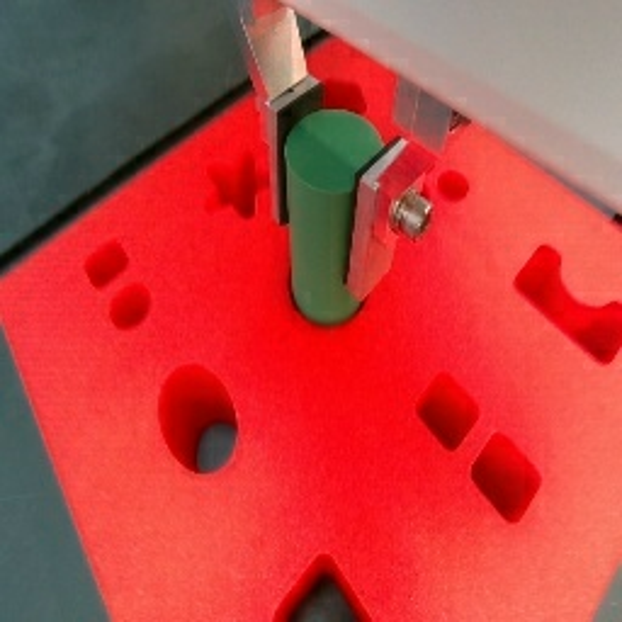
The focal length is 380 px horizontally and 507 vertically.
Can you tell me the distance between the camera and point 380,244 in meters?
0.12

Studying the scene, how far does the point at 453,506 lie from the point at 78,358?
0.496ft

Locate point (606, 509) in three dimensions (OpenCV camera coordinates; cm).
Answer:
(9.9, 4.8, 12.3)

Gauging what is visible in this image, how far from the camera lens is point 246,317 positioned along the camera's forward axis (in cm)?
16.1

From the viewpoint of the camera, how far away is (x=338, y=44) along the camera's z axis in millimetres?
240

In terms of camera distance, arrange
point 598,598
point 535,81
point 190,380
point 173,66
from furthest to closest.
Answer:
1. point 173,66
2. point 190,380
3. point 598,598
4. point 535,81

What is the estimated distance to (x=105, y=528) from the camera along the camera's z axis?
0.13 m

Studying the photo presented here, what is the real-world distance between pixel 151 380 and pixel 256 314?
0.05 meters

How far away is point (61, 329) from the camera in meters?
0.16

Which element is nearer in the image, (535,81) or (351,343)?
(535,81)

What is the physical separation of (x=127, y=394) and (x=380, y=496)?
0.330ft

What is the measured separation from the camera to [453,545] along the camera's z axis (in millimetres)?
121

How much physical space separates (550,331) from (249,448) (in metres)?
0.12

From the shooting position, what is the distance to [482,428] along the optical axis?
136 mm

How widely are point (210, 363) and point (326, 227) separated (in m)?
0.07

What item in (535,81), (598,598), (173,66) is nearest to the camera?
(535,81)

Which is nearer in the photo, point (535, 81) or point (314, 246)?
point (535, 81)

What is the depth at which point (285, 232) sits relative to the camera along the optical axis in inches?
7.06

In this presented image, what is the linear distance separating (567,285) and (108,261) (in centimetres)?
21.0

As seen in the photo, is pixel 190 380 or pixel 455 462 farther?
pixel 190 380

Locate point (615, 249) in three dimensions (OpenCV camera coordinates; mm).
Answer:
(137, -21, 165)

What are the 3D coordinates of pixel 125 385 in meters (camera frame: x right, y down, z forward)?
(-0.071, 0.021, 0.151)

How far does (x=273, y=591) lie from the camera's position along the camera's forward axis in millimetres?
119
